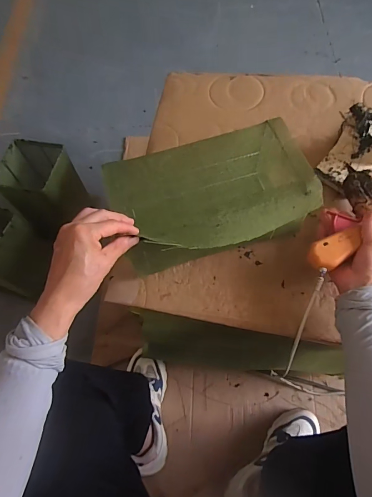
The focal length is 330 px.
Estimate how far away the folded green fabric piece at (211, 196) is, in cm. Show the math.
Endpoints: (111, 209), (302, 151)
Real size ~ 27.9 cm
Apparent size = sqrt((302 - 111)**2 + (209 - 151)**2) = 200 px
Distance = focal length * real size / apparent size = 330 * 27.9 / 200 = 46.0 cm
